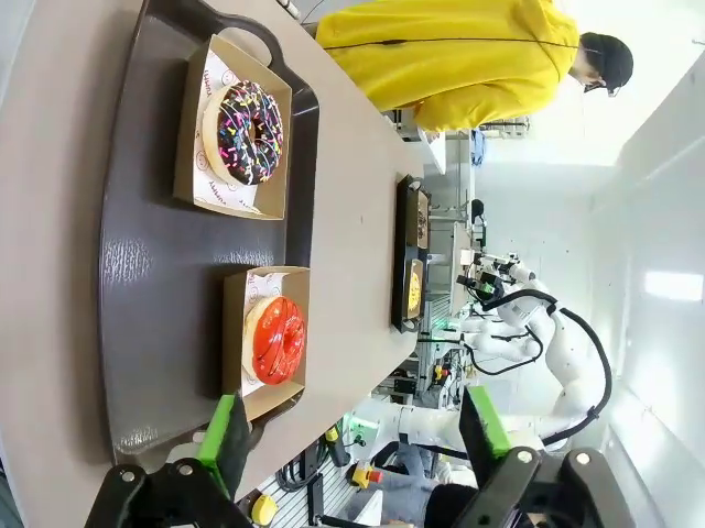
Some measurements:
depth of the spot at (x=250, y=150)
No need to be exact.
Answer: 33 cm.
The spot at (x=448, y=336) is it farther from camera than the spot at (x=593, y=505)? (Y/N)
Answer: Y.
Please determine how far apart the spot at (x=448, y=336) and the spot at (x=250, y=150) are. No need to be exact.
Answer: 306 cm.
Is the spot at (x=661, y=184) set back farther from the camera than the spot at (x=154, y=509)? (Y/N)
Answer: Y.
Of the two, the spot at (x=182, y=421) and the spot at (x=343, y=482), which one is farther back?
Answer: The spot at (x=343, y=482).
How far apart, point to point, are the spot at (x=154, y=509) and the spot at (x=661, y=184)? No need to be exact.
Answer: 375 cm.
